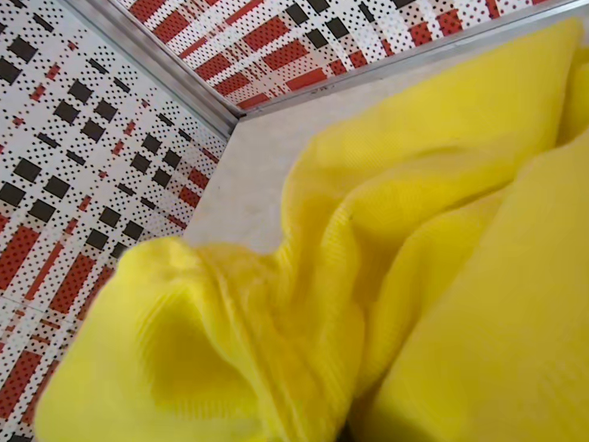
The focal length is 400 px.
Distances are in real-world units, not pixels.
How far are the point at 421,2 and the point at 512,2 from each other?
0.260 ft

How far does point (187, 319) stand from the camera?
8.9 cm

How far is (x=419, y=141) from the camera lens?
0.17 meters

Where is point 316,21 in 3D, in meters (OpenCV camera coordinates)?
(0.026, -0.204, 0.436)

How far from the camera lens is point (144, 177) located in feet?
1.93

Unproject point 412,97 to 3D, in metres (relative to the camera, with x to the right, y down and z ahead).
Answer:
(0.054, -0.053, 0.179)

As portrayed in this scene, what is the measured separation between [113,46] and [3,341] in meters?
0.37

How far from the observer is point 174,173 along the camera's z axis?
24.27 inches

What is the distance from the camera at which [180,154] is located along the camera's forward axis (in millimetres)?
623

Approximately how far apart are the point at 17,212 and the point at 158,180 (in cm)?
17.6

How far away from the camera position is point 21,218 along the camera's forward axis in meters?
0.49

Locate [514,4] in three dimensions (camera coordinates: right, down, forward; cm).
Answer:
(19.2, -17.6, 33.6)

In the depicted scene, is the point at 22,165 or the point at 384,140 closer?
the point at 384,140

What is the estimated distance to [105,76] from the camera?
21.62 inches

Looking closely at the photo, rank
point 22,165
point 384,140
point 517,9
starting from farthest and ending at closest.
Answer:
point 22,165 > point 517,9 > point 384,140

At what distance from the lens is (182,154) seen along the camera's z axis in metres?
0.62

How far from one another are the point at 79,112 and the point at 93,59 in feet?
0.23

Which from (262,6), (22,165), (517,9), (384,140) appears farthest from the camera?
(22,165)

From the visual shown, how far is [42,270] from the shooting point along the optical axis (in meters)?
0.50

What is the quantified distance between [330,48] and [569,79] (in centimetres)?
35.2

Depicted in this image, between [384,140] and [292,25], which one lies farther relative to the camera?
[292,25]

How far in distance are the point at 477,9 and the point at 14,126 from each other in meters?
0.51

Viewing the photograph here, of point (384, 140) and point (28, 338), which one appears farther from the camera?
point (28, 338)
